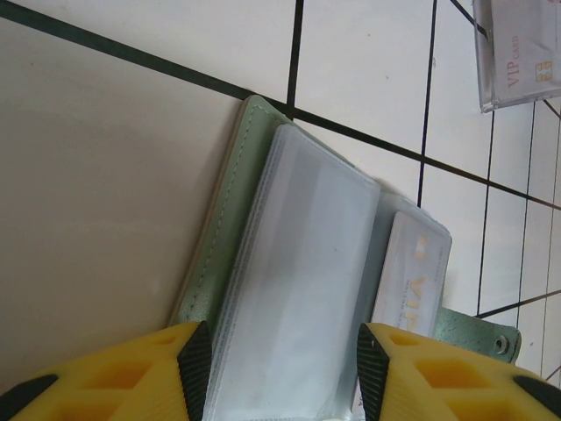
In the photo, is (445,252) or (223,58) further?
(445,252)

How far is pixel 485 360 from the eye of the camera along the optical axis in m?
0.068

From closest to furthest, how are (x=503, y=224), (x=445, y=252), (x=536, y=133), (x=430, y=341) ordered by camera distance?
(x=430, y=341) → (x=445, y=252) → (x=503, y=224) → (x=536, y=133)

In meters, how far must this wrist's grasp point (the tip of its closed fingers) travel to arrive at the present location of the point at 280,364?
0.031

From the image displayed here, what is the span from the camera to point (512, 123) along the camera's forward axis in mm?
286

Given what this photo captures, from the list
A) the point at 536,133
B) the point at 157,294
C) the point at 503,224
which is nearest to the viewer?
the point at 157,294

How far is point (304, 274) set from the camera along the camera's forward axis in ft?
0.409

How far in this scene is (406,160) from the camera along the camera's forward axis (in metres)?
0.181

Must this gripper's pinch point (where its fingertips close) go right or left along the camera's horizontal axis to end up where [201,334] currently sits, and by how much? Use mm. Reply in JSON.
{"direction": "left", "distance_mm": 21}

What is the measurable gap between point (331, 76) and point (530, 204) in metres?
0.295

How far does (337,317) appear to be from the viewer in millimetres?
137

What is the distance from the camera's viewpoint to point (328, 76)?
0.140m

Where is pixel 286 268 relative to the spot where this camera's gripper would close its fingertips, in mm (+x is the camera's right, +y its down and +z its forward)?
(1, -15, 25)

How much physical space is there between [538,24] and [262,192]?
24.3cm

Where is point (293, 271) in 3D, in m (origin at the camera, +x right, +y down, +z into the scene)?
(0.005, 0.020, 0.121)

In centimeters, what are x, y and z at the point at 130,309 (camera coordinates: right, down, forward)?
(-4.0, 2.6, 9.4)

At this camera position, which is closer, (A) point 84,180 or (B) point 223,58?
(A) point 84,180

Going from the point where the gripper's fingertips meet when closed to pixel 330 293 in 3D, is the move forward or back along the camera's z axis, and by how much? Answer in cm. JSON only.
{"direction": "forward", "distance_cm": 4.1}

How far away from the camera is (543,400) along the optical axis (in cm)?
5.6

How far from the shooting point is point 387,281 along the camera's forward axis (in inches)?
5.87

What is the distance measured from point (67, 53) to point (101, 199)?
3.6 centimetres

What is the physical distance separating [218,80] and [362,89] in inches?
2.93

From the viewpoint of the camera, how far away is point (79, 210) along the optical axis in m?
0.085

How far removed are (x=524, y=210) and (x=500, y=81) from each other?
5.48 inches

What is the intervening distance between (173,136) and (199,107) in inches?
0.50

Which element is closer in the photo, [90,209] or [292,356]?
[90,209]

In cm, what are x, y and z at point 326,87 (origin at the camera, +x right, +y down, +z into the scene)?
(1.9, -5.1, 14.0)
